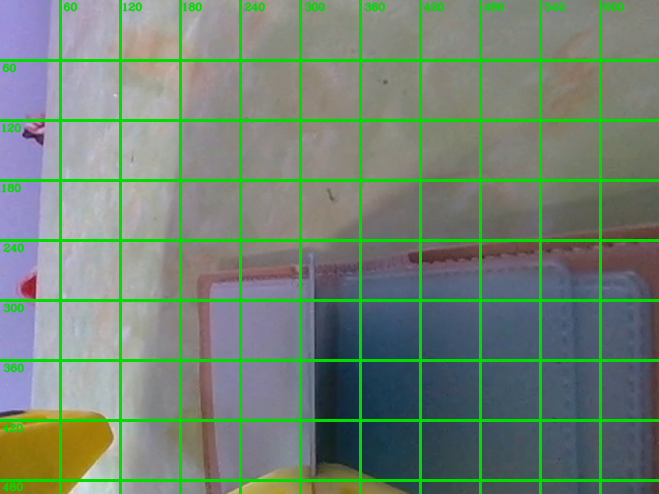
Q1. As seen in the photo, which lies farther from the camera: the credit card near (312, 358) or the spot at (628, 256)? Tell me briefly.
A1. the credit card near (312, 358)

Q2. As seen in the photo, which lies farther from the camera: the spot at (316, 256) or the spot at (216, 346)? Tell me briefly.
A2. The spot at (216, 346) is the farther one.

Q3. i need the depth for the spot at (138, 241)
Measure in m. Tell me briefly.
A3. The spot at (138, 241) sits about 0.277 m away.

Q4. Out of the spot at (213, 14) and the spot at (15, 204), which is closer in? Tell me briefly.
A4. The nearer one is the spot at (213, 14).

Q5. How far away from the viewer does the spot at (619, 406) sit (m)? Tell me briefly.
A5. Depth: 0.078 m.

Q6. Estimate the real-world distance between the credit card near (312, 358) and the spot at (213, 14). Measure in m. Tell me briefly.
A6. Roughly 0.151 m in a straight line.

